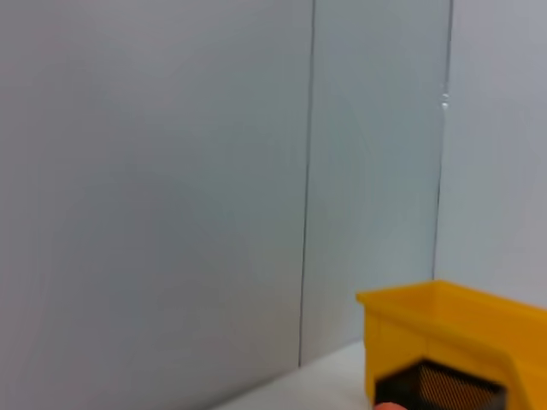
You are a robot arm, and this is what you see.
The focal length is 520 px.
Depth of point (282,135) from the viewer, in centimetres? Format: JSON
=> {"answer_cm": 59.7}
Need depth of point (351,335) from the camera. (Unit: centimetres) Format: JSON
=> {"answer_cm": 74.8}
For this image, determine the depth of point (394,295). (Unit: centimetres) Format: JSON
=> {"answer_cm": 59.3}
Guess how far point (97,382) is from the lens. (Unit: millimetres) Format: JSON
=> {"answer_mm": 453}
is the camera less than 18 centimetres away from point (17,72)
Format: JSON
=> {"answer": false}
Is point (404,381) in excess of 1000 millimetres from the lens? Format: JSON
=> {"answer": false}
